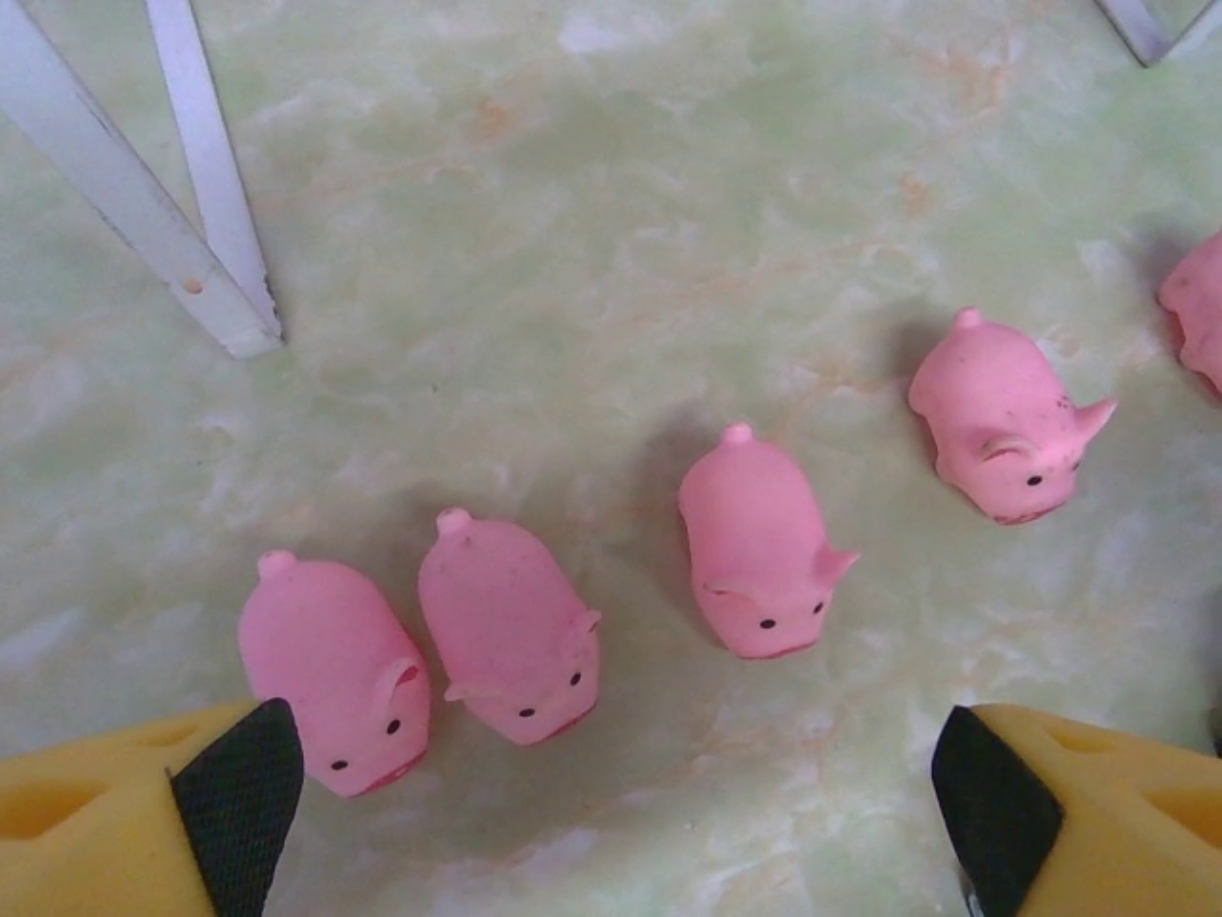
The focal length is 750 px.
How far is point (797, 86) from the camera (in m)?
0.22
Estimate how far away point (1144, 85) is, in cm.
23.2
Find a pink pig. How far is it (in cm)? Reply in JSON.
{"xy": [325, 644], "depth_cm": 14.1}
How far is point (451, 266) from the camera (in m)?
0.20
